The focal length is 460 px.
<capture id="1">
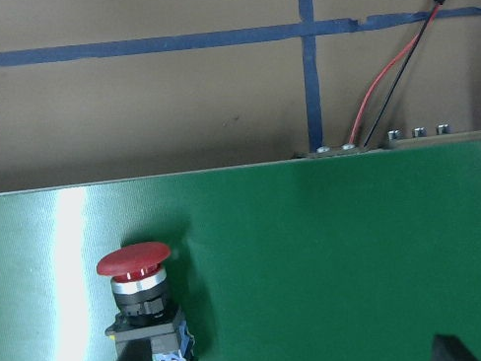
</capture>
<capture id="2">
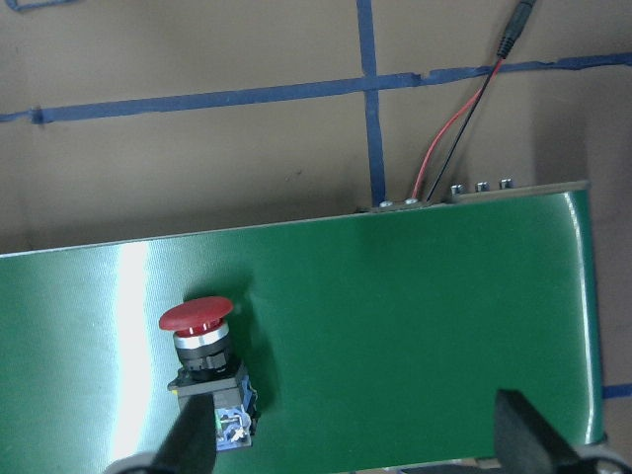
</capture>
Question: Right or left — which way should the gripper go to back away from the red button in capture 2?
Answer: right

